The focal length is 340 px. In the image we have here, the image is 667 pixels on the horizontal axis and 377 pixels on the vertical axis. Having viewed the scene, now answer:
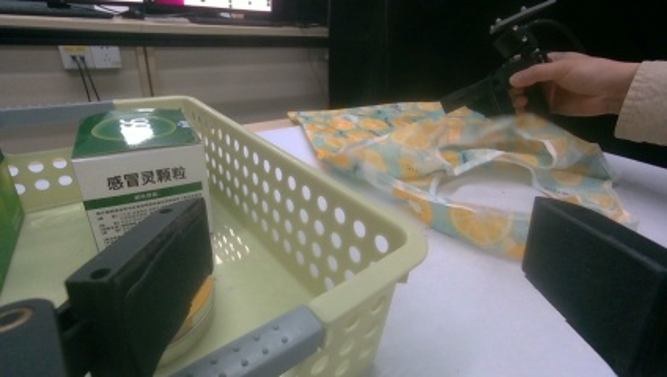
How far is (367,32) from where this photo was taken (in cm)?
146.6

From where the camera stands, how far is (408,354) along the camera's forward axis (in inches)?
7.48

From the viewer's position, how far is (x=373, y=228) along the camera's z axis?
163mm

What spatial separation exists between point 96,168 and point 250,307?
0.416 feet

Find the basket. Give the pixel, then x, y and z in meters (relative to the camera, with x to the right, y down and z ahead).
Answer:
(315, 212), at (-0.011, 0.014, 0.199)

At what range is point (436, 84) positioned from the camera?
122.3 cm

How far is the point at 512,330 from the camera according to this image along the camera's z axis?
0.210m

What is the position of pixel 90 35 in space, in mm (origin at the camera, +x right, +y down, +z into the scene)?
(-692, -437, 963)

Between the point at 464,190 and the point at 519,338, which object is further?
the point at 464,190

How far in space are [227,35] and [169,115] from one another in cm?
100.3

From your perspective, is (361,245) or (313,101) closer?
(361,245)

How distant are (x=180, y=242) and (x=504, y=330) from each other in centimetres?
20.7

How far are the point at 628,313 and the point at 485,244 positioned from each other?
22.9cm

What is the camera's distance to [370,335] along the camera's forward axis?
0.158 metres

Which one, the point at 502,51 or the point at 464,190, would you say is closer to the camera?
the point at 464,190

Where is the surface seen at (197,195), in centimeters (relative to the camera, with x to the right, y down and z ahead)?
(-9.9, 0.5, 24.8)

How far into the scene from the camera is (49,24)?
3.057ft

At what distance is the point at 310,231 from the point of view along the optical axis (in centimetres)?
20.6
